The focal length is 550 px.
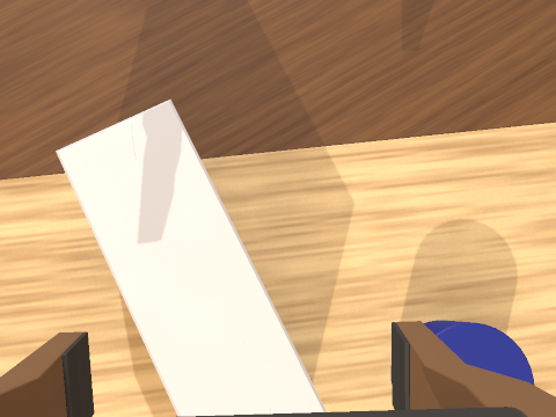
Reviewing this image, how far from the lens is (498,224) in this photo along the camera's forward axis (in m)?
0.244

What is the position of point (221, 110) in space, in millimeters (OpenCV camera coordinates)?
(-25, -44, 245)

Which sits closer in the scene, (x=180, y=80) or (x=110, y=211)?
(x=110, y=211)

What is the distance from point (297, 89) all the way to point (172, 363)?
0.137 metres

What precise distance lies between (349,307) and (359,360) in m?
0.022

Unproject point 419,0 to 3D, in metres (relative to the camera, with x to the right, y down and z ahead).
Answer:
(0.068, -0.099, 0.261)

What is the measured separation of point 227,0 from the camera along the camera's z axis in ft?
0.836

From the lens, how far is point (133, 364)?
22.4 centimetres

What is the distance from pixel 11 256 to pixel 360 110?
16.5 centimetres

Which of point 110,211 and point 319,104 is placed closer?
point 110,211

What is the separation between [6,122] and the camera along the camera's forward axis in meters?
0.238

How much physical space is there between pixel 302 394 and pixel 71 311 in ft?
0.361

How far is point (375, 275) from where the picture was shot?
23.7 cm

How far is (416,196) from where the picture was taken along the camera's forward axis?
244 mm

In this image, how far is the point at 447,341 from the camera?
202 mm

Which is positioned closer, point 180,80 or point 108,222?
point 108,222

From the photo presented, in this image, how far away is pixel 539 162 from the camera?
0.251 metres
